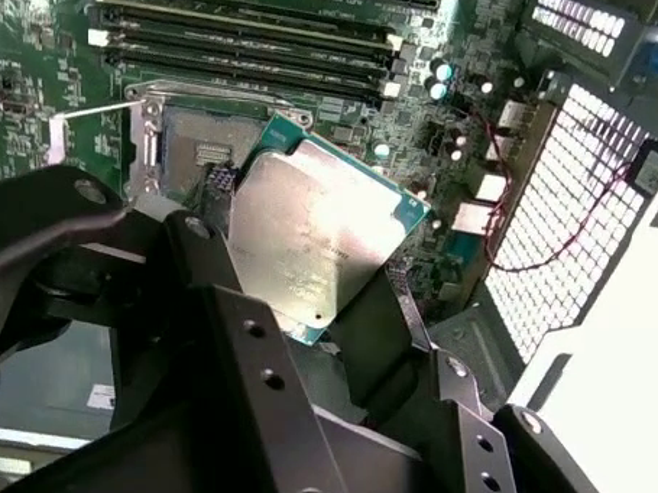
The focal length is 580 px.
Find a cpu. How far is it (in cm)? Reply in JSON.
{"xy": [313, 243], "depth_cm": 14.9}
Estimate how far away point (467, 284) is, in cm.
34.4
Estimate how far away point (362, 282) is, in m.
0.157
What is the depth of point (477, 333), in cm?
30.9
